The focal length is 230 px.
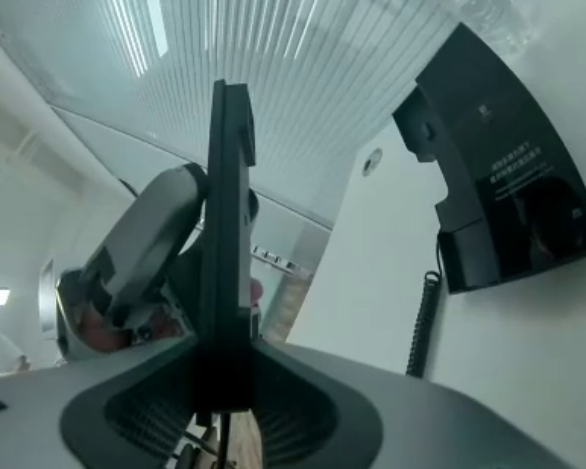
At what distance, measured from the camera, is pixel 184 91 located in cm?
58.2

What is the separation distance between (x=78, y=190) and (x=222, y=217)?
3.686 meters

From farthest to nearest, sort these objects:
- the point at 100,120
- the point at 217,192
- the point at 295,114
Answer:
the point at 100,120 > the point at 295,114 > the point at 217,192

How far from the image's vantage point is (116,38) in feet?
1.321

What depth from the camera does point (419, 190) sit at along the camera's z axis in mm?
323

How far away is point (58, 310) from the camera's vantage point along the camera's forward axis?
9.9 centimetres

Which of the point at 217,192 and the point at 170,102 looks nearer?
the point at 217,192

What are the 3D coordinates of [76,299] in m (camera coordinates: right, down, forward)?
(-0.144, 0.047, 0.109)

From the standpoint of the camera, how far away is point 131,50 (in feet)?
1.467

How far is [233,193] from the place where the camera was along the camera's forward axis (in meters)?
0.119

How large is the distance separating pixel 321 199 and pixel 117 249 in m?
0.871

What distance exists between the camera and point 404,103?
0.715ft

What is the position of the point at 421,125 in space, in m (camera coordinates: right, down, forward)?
(0.125, -0.100, 0.202)

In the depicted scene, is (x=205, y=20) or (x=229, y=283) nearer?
(x=229, y=283)

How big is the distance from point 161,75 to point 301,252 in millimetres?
1420

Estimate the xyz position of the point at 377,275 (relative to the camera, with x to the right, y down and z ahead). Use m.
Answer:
(0.124, 0.059, 0.338)

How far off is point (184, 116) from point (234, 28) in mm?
415

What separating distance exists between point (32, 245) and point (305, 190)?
347.3 cm

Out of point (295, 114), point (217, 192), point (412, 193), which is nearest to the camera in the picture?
point (217, 192)

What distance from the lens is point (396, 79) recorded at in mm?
406

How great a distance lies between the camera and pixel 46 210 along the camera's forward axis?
189.1cm

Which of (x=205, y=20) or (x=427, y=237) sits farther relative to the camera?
(x=205, y=20)

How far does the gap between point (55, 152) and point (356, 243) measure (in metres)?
3.331
